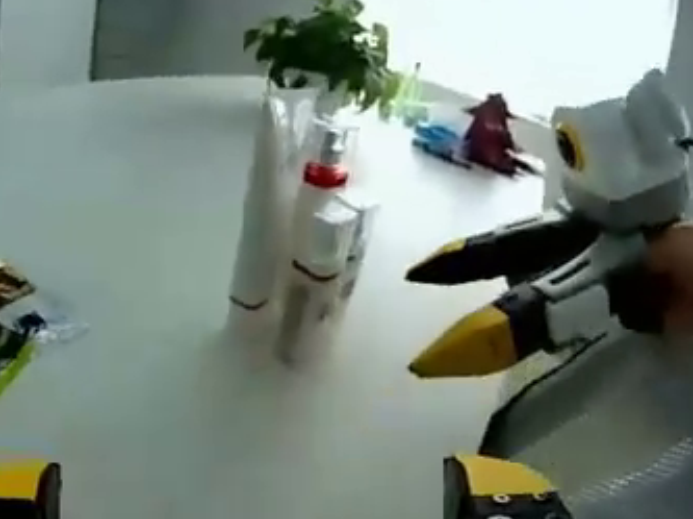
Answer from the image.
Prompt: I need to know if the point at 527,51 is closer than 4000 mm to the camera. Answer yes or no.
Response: Yes

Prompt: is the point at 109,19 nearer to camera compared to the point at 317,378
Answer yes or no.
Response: No

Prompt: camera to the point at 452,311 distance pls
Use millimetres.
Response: 456

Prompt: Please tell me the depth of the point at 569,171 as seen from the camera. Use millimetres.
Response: 229

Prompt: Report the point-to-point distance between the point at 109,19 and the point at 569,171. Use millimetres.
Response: 3920

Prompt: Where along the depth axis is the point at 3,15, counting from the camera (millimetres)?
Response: 1694

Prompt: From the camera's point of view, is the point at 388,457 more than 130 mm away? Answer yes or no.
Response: Yes

